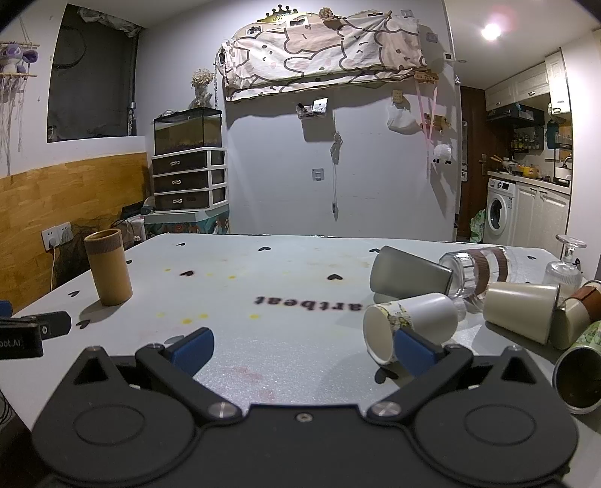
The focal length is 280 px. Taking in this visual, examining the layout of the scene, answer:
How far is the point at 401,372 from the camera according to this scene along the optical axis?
259 millimetres

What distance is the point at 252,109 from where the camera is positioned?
3.893ft

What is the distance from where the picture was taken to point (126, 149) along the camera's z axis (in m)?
1.218

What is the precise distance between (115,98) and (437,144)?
1.705 m

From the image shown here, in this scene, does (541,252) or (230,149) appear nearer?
(541,252)

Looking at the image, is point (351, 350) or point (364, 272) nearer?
point (351, 350)

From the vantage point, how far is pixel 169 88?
120.1 cm

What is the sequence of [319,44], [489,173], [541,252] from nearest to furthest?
[541,252] < [319,44] < [489,173]

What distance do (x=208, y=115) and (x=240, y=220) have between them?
1.824 feet

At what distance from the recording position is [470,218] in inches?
113.76

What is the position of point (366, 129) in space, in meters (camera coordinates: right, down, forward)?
(0.262, -0.581, 1.124)

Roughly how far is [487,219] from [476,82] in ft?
5.160

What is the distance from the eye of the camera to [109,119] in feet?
3.606

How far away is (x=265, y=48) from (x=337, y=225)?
94.7 centimetres

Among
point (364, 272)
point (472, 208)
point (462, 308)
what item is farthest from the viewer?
point (472, 208)

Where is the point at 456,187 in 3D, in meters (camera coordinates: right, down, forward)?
(0.685, -0.334, 1.118)

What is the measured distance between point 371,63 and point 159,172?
3.563 feet

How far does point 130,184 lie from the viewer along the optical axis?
128.1cm

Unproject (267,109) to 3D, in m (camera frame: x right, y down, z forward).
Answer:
(-0.186, -0.711, 1.174)

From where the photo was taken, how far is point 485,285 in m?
0.358

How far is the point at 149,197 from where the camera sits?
1310mm

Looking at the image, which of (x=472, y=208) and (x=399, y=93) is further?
(x=472, y=208)

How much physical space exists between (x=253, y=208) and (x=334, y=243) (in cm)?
80.3
